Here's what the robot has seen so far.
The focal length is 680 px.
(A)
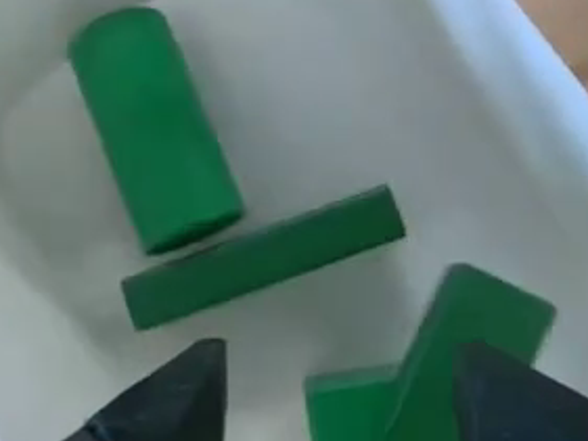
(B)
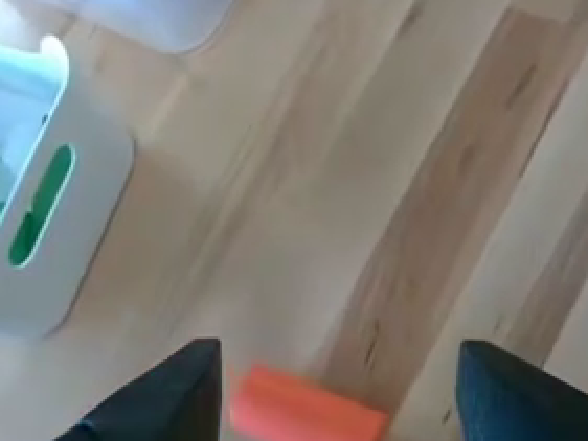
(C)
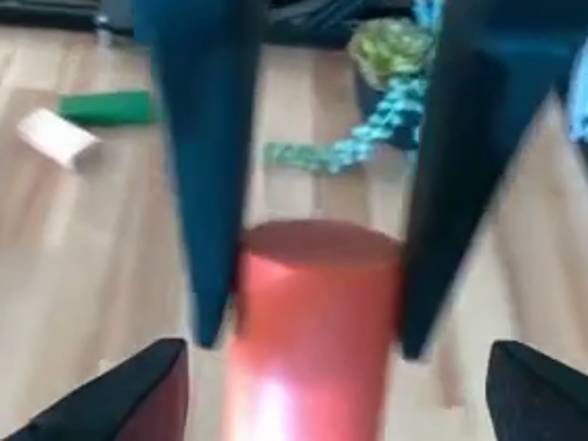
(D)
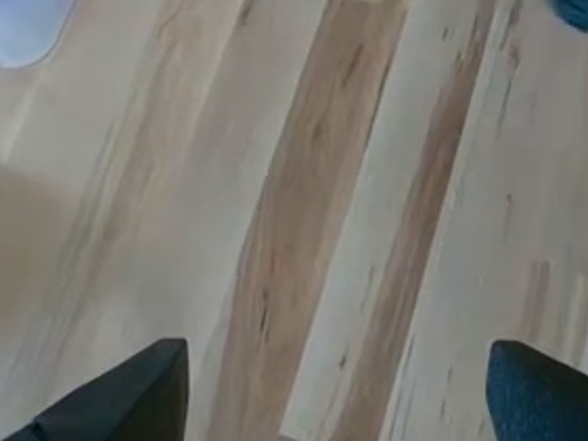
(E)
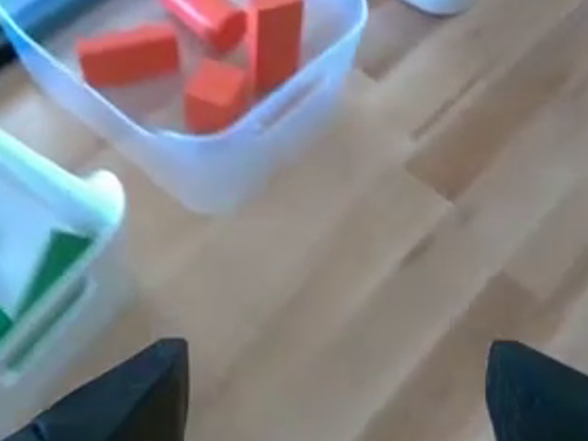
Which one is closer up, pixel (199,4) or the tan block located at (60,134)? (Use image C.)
Pixel (199,4) is nearer the lens.

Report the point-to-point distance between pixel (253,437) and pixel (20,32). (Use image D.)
That's roughly 24 cm.

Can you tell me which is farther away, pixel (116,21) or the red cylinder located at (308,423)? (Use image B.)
The more distant is pixel (116,21).

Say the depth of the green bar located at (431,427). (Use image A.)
Approximately 14 cm.

